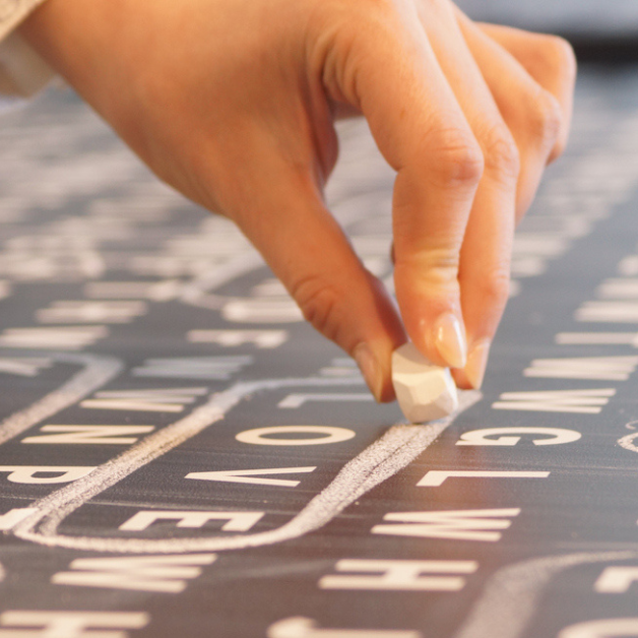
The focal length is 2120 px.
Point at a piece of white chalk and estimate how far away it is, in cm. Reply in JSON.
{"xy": [422, 386], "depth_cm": 44.2}
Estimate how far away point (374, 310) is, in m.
0.46
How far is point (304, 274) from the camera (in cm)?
47.1
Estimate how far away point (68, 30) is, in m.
0.52
